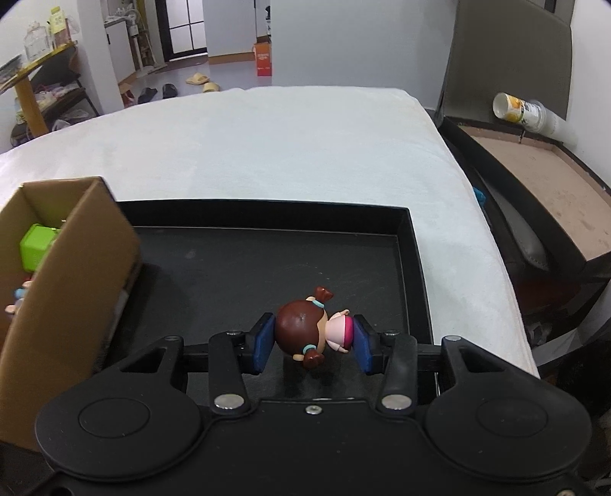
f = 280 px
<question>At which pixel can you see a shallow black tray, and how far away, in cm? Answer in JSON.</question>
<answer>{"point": [414, 267], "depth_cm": 20.4}</answer>
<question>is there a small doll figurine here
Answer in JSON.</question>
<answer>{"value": true}</answer>
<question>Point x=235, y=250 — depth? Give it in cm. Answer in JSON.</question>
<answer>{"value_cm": 24.3}</answer>
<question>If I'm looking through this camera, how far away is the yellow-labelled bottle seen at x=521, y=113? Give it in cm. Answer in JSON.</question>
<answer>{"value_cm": 44.4}</answer>
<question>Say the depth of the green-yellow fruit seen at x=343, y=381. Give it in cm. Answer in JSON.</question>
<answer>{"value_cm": null}</answer>
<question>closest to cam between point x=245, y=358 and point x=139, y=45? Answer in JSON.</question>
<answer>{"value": "point x=245, y=358"}</answer>
